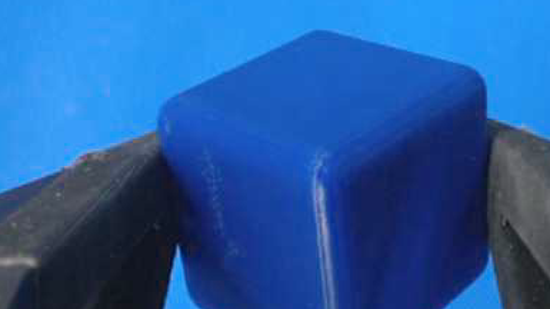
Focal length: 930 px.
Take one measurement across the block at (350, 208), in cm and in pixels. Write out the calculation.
Physical span ≈ 4.6 cm
Opposite edges: (185, 208), (486, 208)
Apparent span = 486 - 185 = 301 px
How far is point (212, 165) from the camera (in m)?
0.13
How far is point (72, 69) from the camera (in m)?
0.26
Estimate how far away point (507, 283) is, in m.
0.14
